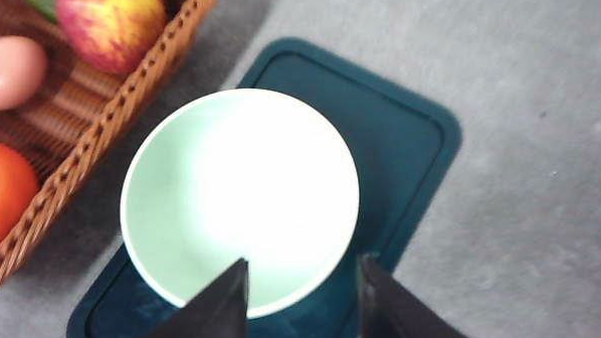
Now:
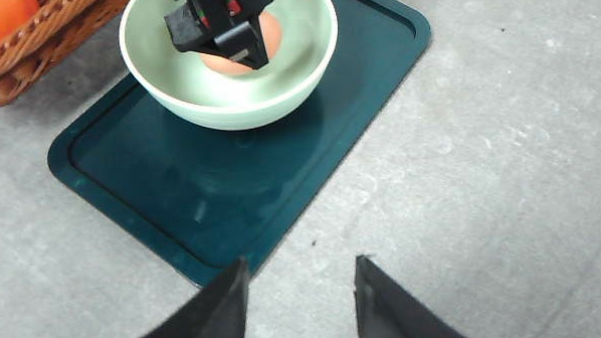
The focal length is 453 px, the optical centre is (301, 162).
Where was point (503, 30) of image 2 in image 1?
[543, 115]
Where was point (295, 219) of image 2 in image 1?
out of view
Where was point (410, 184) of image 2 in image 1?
hidden
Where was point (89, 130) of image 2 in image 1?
[104, 297]
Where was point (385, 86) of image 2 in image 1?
[414, 208]
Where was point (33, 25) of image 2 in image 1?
[28, 220]
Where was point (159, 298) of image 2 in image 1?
out of view
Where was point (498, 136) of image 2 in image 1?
[545, 259]
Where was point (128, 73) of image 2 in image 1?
hidden
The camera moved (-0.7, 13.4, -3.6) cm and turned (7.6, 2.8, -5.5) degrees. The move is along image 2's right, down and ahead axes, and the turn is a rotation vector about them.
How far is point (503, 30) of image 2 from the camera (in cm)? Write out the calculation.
Match in image 1: (543, 115)
Lens distortion: small
Corrected for the turn = (543, 115) rotated by (-7.6, -2.8, 5.5) degrees = (515, 197)
Shift in y = 197 - 30 = 167 px
Pixels from centre = 197 - 162 = 35 px
Depth = (focal length * move down - pixels from centre * move ahead) / shift = (453 * 13.4 - 35 * (-3.6)) / 167 = (6070.2 - (-126)) / 167 = 6196.2 / 167 = 37.1 cm
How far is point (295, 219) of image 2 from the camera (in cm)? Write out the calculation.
Match in image 1: out of view, so can't triangulate
Depth ~ 28.9 cm
